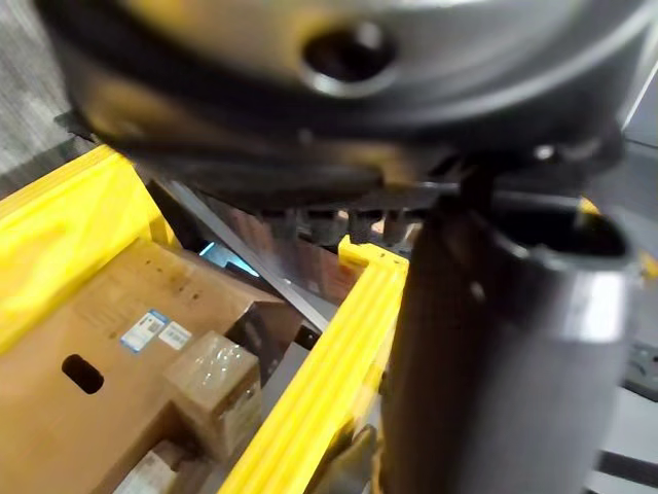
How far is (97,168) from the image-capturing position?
43.9cm

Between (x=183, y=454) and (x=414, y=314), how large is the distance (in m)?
0.447

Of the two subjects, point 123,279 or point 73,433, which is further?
point 123,279

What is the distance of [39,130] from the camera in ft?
1.666

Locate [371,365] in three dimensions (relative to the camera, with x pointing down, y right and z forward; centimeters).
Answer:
(9.3, 2.7, 28.1)

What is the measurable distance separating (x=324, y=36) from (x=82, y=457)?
51.7 centimetres

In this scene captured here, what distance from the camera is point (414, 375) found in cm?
6.3

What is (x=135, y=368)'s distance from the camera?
16.38 inches

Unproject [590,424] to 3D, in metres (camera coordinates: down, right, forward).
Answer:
(0.026, 0.040, 0.048)

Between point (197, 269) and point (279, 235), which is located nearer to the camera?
point (279, 235)

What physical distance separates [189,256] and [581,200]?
0.559 metres

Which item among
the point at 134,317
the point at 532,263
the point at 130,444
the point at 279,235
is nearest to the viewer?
the point at 532,263

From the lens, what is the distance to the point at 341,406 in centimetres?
25.3

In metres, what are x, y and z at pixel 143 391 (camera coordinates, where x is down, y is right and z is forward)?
(0.165, -0.256, 0.397)

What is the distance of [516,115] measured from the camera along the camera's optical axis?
0.046 meters

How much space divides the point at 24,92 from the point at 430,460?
0.791 metres

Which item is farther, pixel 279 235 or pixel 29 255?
pixel 29 255

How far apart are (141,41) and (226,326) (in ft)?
1.469

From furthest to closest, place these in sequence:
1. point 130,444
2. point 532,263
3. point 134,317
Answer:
point 134,317 → point 130,444 → point 532,263

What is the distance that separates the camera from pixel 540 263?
0.044 meters

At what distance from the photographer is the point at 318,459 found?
0.242 m

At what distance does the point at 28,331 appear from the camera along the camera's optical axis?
455 mm

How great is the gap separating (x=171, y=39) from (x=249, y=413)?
445mm
